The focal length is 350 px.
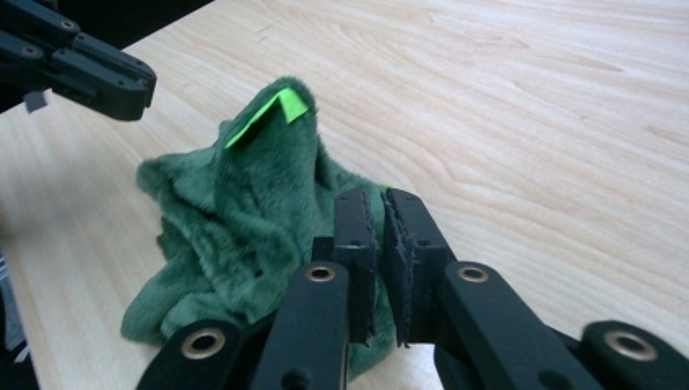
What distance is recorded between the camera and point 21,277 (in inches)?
9.56

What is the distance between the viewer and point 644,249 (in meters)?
0.18

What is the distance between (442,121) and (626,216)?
126mm

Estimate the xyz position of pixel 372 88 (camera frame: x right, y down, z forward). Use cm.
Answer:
(2.5, -9.1, 30.2)

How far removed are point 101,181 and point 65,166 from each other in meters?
0.06

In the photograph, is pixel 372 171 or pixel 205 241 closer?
pixel 205 241

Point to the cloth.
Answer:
(244, 220)

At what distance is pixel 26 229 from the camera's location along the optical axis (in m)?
0.27

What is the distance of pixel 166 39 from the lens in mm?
451

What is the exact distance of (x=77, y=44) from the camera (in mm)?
173

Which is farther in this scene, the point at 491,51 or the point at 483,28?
the point at 483,28

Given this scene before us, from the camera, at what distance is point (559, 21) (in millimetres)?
313

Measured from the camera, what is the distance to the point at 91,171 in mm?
303

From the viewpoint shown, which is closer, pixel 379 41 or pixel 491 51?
pixel 491 51

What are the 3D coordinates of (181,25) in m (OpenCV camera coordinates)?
(-0.219, -0.229, 0.473)

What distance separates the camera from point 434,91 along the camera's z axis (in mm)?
284

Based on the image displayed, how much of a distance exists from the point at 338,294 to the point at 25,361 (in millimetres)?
256

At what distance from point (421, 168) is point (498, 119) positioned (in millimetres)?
70
